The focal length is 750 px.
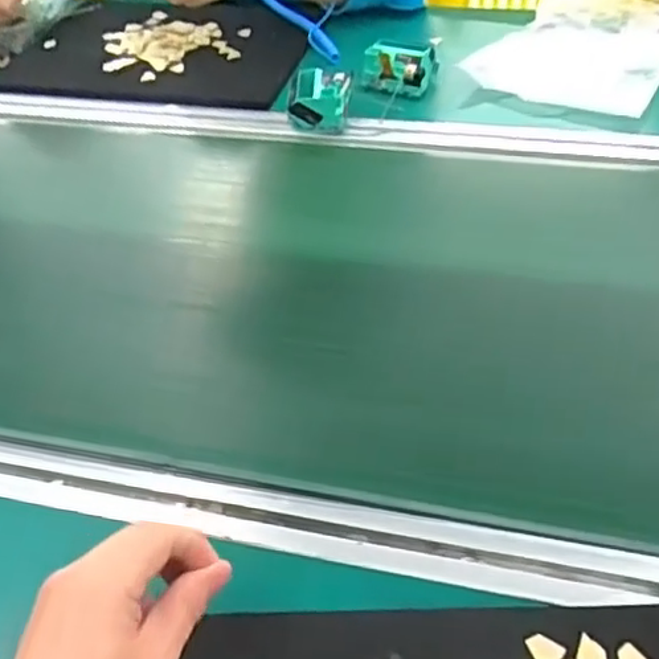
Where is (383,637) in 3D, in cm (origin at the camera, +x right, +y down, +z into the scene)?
(2.8, 15.9, 38.6)

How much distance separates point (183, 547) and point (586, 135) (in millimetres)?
583

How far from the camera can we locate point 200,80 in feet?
2.798

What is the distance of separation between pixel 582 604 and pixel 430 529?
0.104 m

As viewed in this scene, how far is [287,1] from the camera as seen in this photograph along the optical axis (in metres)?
0.987

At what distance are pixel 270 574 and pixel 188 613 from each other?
6.8 centimetres

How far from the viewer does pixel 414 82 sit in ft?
2.588

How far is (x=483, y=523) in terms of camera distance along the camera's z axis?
471 millimetres

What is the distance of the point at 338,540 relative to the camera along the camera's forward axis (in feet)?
1.440

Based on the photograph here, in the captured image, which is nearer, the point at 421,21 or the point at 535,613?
the point at 535,613

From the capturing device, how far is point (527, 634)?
14.89 inches

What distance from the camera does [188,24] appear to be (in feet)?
3.124

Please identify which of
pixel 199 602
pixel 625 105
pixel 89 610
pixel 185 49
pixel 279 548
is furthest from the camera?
pixel 185 49

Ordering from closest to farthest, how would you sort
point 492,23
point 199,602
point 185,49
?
point 199,602, point 185,49, point 492,23

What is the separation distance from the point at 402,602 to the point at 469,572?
0.139 ft

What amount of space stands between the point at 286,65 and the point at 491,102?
236 mm

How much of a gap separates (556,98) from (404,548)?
21.39 inches

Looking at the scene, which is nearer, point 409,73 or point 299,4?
point 409,73

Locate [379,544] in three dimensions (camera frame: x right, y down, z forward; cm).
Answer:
(2.9, 12.5, 43.7)

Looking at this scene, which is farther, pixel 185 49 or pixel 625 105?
pixel 185 49

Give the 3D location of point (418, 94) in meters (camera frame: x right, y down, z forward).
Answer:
(0.095, -0.251, 0.799)

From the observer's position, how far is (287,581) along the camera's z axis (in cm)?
41.2

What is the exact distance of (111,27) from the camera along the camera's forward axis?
0.961 metres
